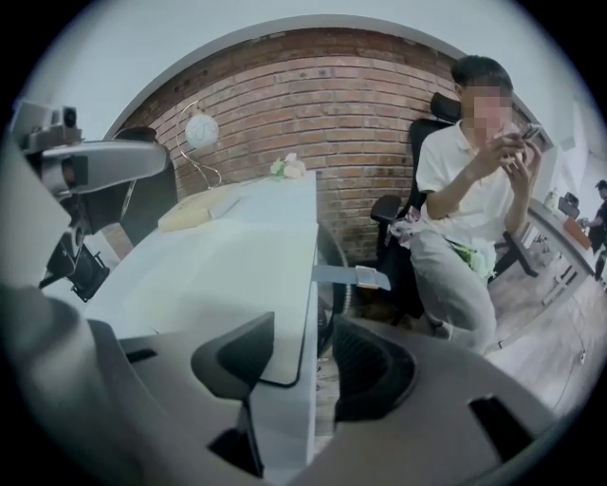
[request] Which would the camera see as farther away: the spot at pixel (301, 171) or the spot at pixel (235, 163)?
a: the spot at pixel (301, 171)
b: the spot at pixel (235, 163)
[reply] b
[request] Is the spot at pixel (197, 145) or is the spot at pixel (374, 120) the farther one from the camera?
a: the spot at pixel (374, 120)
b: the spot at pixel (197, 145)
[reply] a
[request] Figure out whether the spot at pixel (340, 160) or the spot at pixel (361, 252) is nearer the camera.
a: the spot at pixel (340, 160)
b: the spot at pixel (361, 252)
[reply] a
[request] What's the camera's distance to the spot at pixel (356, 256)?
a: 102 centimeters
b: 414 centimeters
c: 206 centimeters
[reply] a
